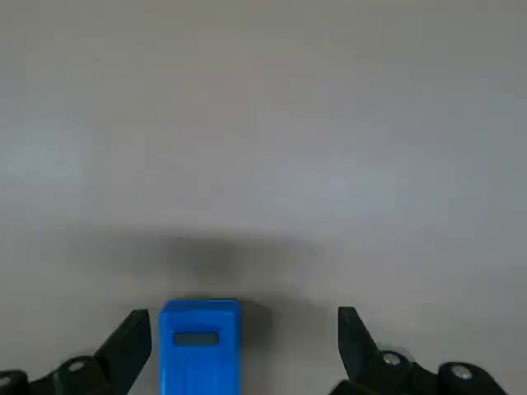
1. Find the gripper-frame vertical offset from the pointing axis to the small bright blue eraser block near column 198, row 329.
down 38 mm
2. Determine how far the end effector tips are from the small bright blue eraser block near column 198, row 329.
72 mm
